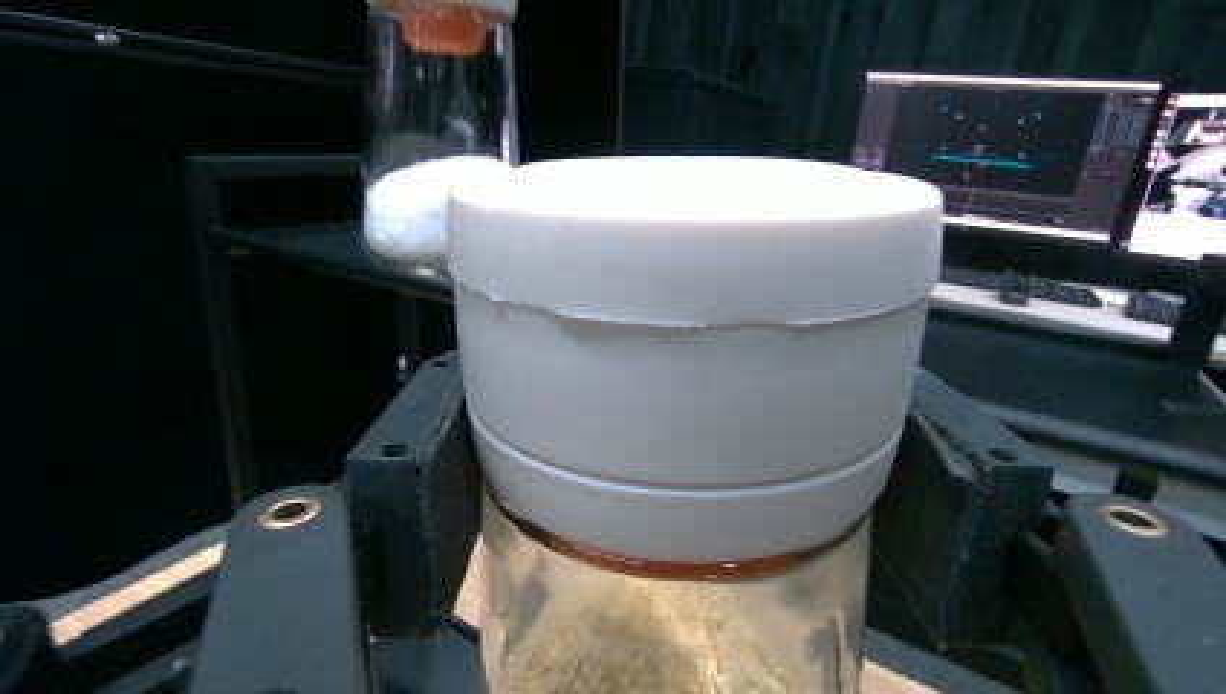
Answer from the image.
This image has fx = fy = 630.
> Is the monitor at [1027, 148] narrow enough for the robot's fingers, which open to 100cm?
Yep
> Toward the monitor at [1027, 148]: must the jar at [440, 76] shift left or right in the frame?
Right
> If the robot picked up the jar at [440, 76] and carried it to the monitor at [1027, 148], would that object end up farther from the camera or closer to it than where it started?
Farther
